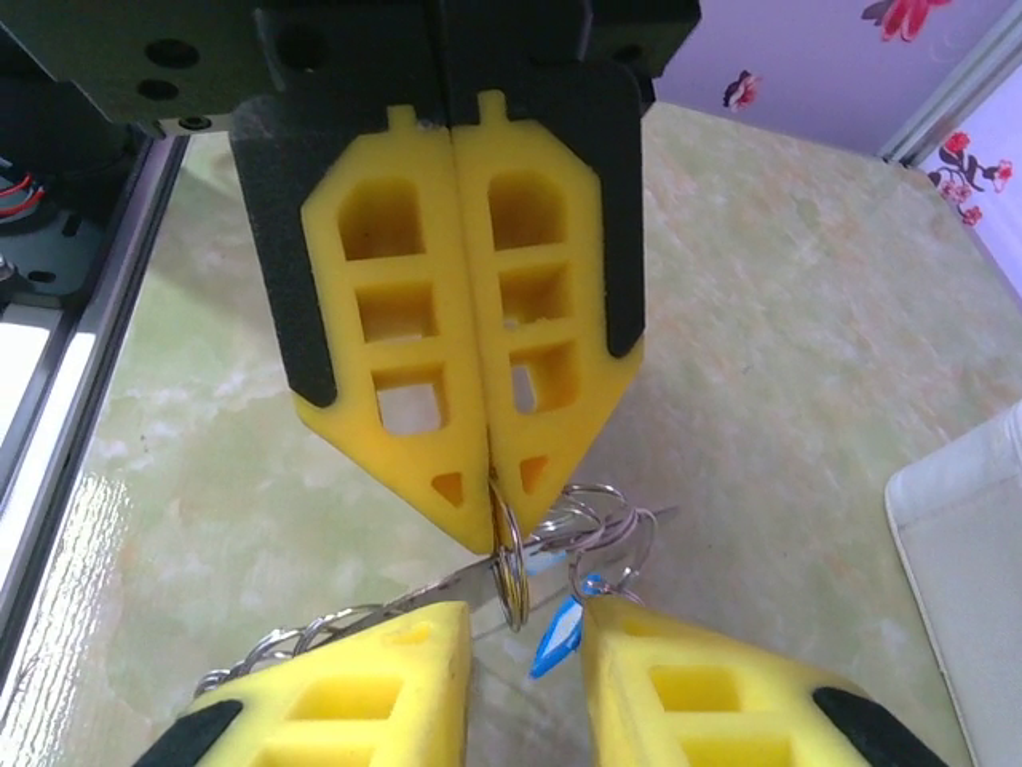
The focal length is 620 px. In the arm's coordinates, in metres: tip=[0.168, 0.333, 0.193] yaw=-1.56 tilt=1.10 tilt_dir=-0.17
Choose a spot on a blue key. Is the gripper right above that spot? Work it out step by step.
Blue key: pixel (556, 638)
Going straight down, the gripper lands at: (518, 635)
Error right in the picture ~ 0.072 m
Error up in the picture ~ 0.044 m
Picture right, in the arm's axes = (cos(yaw), sin(yaw)) = (cos(-1.56), sin(-1.56)) = (0.011, -1.000)
Picture up, in the arm's axes = (-sin(yaw), cos(yaw)) = (1.000, 0.011)
Move = error right * picture right + error up * picture up = 0.072 * (0.011, -1.000) + 0.044 * (1.000, 0.011) = (0.045, -0.072) m
Goal = tip + move = (0.168, 0.333) + (0.045, -0.072) = (0.213, 0.261) m
Length of the move = sqrt(0.045**2 + (-0.072)**2) = 0.085 m
Lined up (within 0.02 m)? 0.085 >= 0.02, so no
